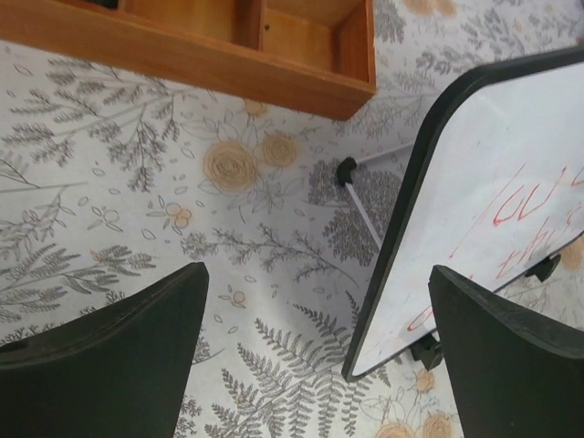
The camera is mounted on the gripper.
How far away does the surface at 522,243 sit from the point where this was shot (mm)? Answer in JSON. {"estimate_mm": 258}
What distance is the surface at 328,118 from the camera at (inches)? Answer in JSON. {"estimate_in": 12.8}
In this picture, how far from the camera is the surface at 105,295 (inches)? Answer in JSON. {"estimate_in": 9.4}
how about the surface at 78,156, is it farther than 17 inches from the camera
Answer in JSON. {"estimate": false}
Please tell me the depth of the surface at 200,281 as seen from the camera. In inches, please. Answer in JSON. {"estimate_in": 5.7}
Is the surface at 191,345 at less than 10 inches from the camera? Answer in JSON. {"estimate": true}
